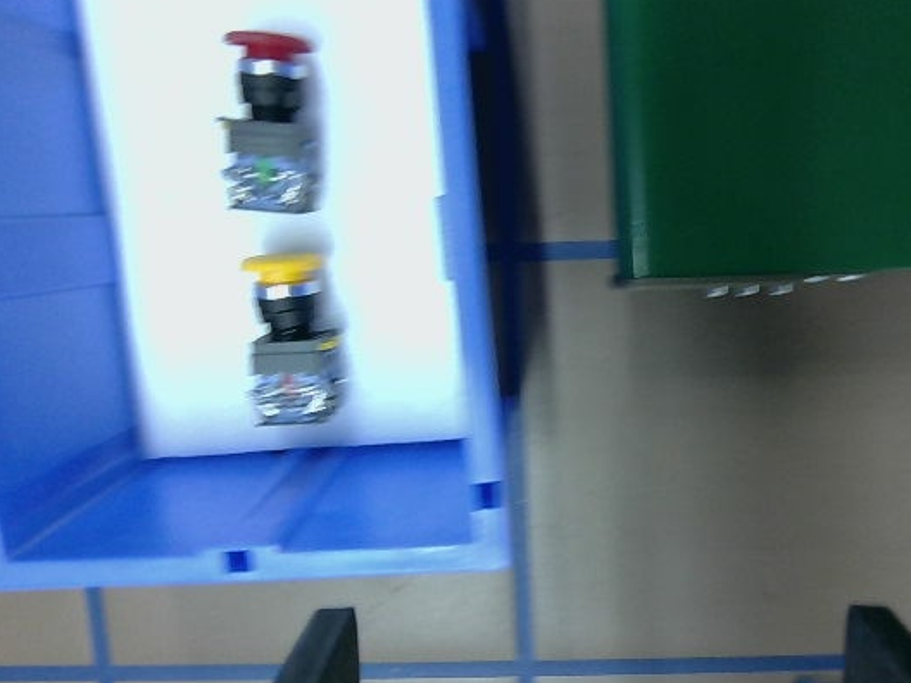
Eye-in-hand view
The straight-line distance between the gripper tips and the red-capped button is 288 mm.
